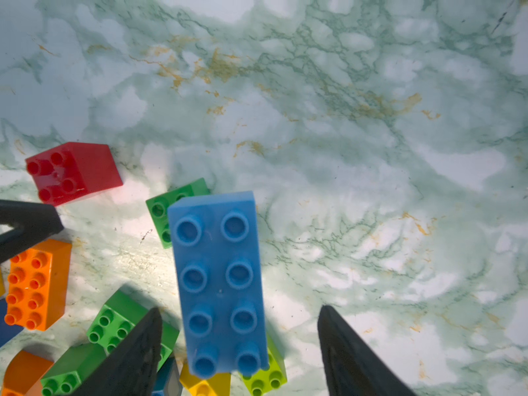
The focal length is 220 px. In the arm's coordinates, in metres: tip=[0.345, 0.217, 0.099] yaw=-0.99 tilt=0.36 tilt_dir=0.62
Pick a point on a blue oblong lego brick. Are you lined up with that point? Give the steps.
Blue oblong lego brick: at (217, 281)
Going straight down, the gripper lands at: (235, 319)
Offset right in the picture ≈ -0.007 m
Offset up in the picture ≈ 0.022 m
Picture right, in the arm's axes = (cos(yaw), sin(yaw)) = (cos(-0.99), sin(-0.99)) = (0.549, -0.836)
Picture up, in the arm's axes = (-sin(yaw), cos(yaw)) = (0.836, 0.549)
Move = offset right × picture right + offset up × picture up = -0.007 × (0.549, -0.836) + 0.022 × (0.836, 0.549) = (0.015, 0.018) m
Target = tip + move = (0.345, 0.217) + (0.015, 0.018) = (0.360, 0.235) m
Distance to move = √(0.015² + 0.018²) = 0.023 m
Lined up (within 0.02 m)? 0.023 ≥ 0.02, so no
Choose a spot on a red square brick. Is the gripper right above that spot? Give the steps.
Red square brick: at (69, 172)
Going straight down, the gripper lands at: (235, 319)
Offset right in the picture ≈ -0.104 m
Offset up in the picture ≈ 0.058 m
Picture right, in the arm's axes = (cos(yaw), sin(yaw)) = (cos(-0.99), sin(-0.99)) = (0.549, -0.836)
Picture up, in the arm's axes = (-sin(yaw), cos(yaw)) = (0.836, 0.549)
Move = offset right × picture right + offset up × picture up = -0.104 × (0.549, -0.836) + 0.058 × (0.836, 0.549) = (-0.009, 0.119) m
Target = tip + move = (0.345, 0.217) + (-0.009, 0.119) = (0.336, 0.336) m
Distance to move = √((-0.009)² + 0.119²) = 0.119 m
Lined up (within 0.02 m)? 0.119 ≥ 0.02, so no
